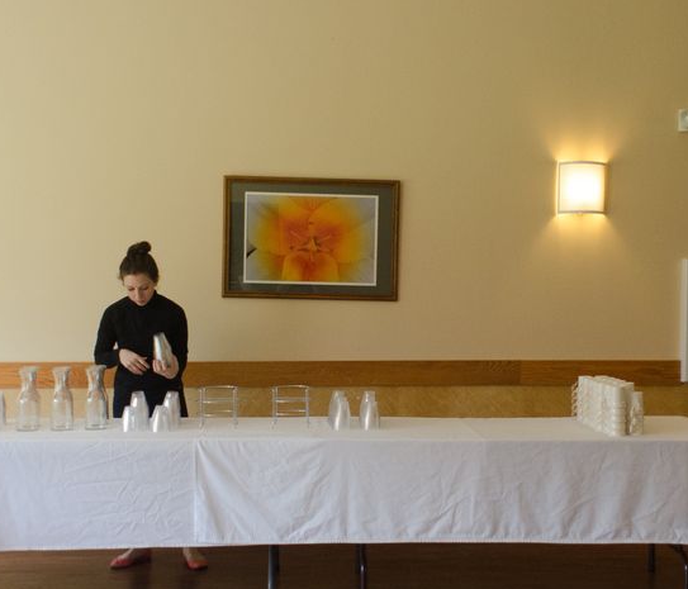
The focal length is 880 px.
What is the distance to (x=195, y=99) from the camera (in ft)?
15.3

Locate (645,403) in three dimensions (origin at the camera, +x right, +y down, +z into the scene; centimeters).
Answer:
(167, 61, 497)

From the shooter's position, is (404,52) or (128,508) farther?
(404,52)

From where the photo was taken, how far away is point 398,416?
489cm

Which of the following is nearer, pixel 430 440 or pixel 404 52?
pixel 430 440

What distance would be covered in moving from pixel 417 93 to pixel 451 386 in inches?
63.2

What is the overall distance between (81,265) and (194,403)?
944 millimetres

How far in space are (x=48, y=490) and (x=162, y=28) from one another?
2.50 meters

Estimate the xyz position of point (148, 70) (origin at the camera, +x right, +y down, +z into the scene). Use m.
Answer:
(-1.03, -1.18, 4.65)

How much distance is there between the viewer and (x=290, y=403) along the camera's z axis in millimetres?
4637

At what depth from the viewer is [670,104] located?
4980 mm

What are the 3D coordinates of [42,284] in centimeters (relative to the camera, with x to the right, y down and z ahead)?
(-159, -5, 461)

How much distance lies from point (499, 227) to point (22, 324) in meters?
2.62

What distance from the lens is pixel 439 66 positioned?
190 inches

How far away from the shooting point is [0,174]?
4.57m

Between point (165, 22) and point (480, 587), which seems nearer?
point (480, 587)

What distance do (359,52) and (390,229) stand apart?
961 millimetres

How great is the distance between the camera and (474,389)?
16.1 ft

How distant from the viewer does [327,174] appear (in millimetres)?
4762

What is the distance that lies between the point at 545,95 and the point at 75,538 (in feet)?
10.9

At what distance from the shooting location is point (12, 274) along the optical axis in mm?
4589
